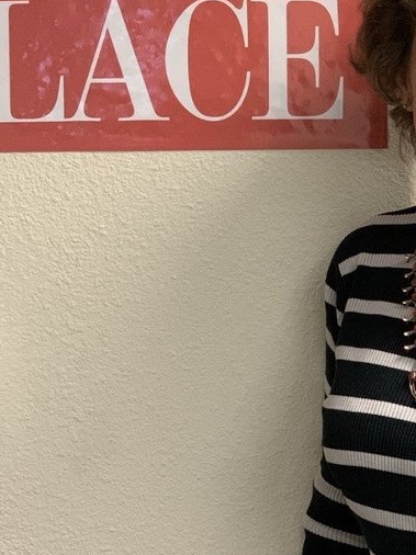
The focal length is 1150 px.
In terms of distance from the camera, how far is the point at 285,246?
145cm

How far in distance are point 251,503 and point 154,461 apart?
14 centimetres

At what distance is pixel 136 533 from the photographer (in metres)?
1.49

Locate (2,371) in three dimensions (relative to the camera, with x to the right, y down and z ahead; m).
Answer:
(-0.26, 0.12, 1.47)

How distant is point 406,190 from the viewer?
1446 mm

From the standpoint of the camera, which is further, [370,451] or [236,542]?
[236,542]

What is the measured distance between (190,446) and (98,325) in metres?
0.19

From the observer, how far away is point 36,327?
1462 mm

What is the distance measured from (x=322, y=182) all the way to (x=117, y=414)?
388mm

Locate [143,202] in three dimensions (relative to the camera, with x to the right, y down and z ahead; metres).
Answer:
(-0.08, -0.09, 1.44)

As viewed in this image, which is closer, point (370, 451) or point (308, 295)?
point (370, 451)

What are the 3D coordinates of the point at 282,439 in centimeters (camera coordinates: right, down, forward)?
(10, 21, 148)

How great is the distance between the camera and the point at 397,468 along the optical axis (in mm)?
1215

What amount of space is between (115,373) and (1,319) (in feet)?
0.52

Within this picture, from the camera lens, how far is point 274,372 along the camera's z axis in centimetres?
147

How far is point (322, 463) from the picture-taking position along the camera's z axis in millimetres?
1392

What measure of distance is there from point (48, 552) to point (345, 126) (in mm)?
653

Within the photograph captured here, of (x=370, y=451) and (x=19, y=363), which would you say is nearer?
(x=370, y=451)

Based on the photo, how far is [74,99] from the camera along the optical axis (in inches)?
55.6

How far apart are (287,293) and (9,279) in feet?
1.14

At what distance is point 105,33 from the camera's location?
140 cm
